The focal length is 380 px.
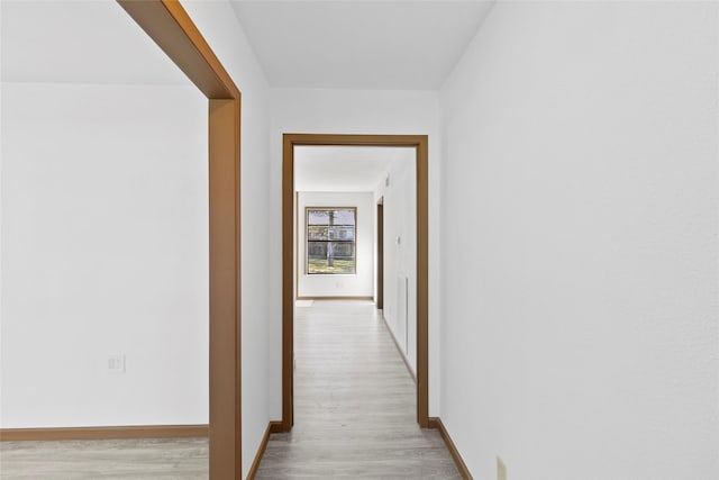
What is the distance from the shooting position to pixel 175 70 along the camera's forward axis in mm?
2383

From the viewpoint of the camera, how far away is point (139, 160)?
261 cm

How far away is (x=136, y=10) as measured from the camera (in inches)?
42.1

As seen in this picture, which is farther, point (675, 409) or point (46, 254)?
point (46, 254)

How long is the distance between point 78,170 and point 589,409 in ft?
10.2

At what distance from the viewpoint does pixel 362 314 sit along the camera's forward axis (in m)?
7.06

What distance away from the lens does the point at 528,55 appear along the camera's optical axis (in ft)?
4.71

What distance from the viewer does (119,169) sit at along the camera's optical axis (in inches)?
103

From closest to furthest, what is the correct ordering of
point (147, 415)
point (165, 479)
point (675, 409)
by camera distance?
point (675, 409) < point (165, 479) < point (147, 415)

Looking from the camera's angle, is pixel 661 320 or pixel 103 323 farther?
pixel 103 323

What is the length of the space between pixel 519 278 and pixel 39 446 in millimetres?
3169

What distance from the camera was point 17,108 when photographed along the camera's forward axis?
256 cm

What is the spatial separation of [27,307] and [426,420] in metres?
2.86

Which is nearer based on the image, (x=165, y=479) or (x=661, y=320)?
(x=661, y=320)

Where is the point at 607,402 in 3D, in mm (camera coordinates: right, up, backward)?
(663, -436, -1021)

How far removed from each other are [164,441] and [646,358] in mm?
2845

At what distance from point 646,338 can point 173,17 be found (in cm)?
153

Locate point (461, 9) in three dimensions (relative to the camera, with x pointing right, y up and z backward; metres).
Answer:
(0.48, 1.10, -1.82)

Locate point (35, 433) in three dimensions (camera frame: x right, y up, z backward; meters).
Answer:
(-2.18, -1.30, -2.57)

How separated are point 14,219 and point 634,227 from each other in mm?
3408

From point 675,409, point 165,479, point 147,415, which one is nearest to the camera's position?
point 675,409

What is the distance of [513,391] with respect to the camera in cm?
159

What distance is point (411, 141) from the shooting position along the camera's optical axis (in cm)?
278
